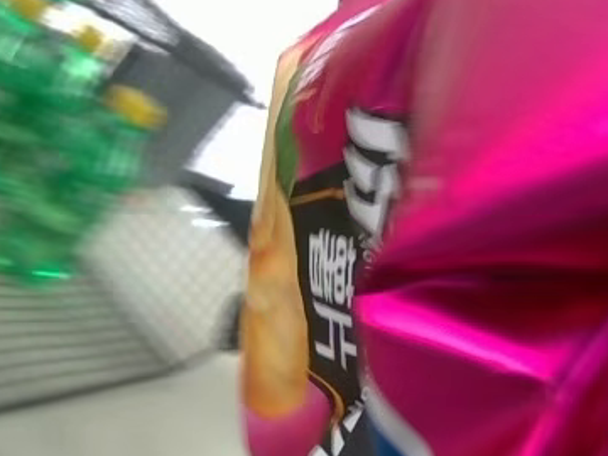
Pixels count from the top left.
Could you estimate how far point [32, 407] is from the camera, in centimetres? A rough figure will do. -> 40 centimetres
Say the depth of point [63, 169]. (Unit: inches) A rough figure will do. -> 19 inches
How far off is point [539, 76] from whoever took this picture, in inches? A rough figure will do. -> 2 inches
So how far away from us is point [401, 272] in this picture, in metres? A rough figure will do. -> 0.05 metres
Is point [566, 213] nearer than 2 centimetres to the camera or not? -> no
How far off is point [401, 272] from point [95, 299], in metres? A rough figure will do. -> 0.53 metres
